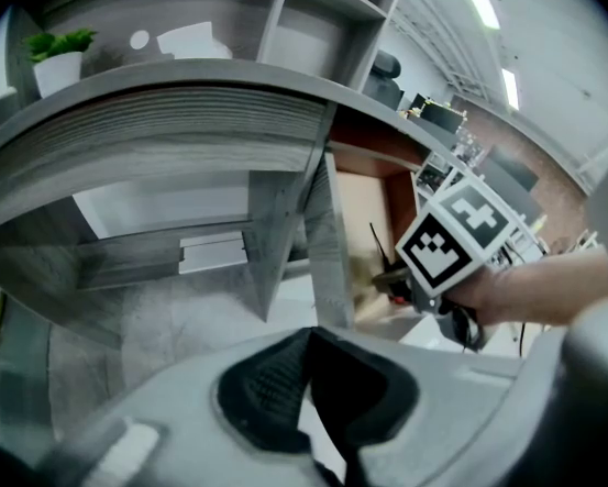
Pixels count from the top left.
Guess how far the surface at [362, 209] is from the lens.

271 millimetres.

I want to know how far the surface at [377, 144] is from the camera.

188 millimetres.

depth of the surface at [170, 298]

613 millimetres.

Between the surface at [300, 92] and the surface at [269, 163], which is at greater depth?

The surface at [269, 163].

What's the camera's distance to the surface at [280, 243]?

308 millimetres.

how far the surface at [269, 163] from the surface at [202, 151]

65 millimetres.

Please report the distance between the lens and the surface at [202, 151].

117 millimetres.

